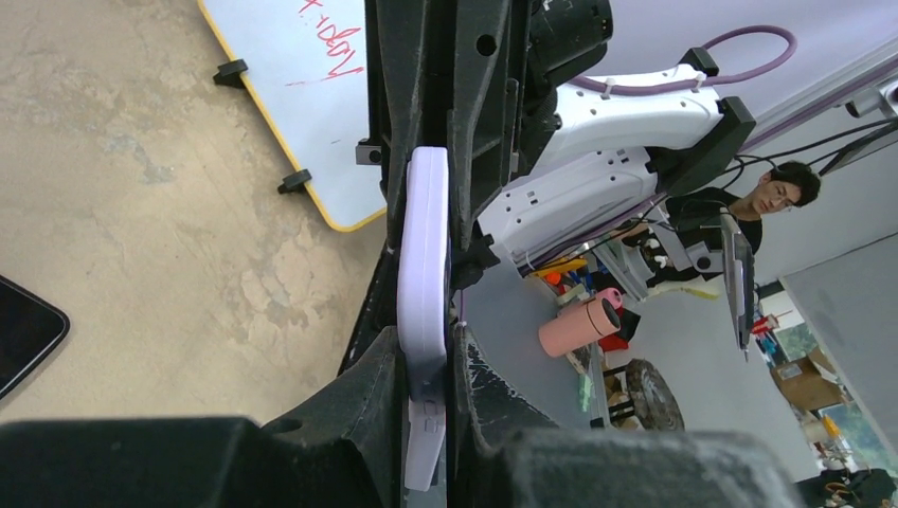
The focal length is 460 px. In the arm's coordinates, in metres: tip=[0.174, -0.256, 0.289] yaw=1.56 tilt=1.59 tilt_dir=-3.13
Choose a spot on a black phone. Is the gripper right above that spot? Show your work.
Black phone: at (32, 320)
Spot straight below the gripper: below the image
Gap right in the image ≈ -0.103 m
Gap up in the image ≈ 0.090 m
Image right, in the arm's axes = (cos(yaw), sin(yaw)) = (cos(1.56), sin(1.56)) = (0.011, 1.000)
Image up, in the arm's axes = (-sin(yaw), cos(yaw)) = (-1.000, 0.011)
Move = gap right * image right + gap up * image up = -0.103 * (0.011, 1.000) + 0.090 * (-1.000, 0.011) = (-0.091, -0.102) m
Goal = tip + move = (0.174, -0.256) + (-0.091, -0.102) = (0.083, -0.358) m
Distance to move = sqrt((-0.091)^2 + (-0.102)^2) = 0.137 m
Lined up (within 0.02 m)? 0.137 >= 0.02, so no
